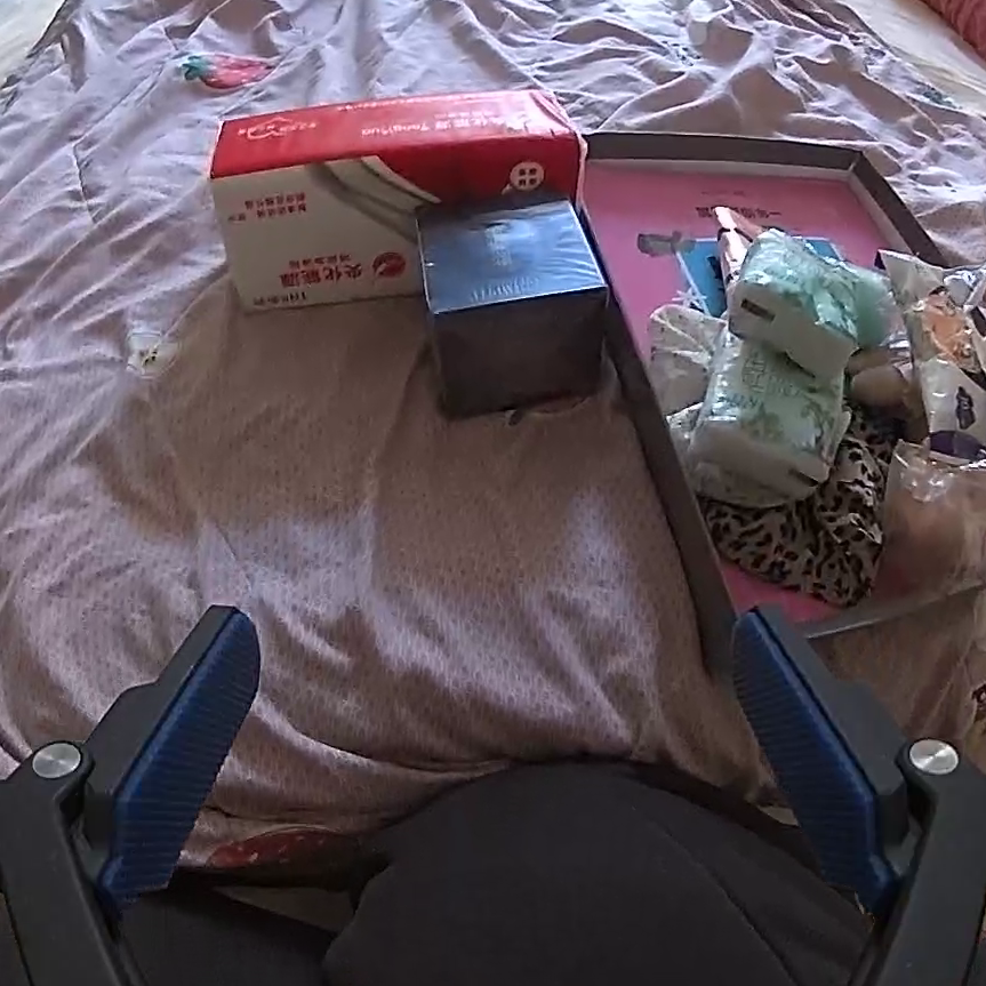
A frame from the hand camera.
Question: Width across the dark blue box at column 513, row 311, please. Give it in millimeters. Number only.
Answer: 72

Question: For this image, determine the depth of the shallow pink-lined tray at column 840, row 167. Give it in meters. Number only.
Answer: 0.424

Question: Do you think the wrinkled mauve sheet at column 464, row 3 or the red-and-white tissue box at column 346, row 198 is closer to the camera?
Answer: red-and-white tissue box

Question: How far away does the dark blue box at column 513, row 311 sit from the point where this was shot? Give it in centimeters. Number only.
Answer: 27.9

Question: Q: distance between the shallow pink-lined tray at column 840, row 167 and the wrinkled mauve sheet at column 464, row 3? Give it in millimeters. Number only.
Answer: 354

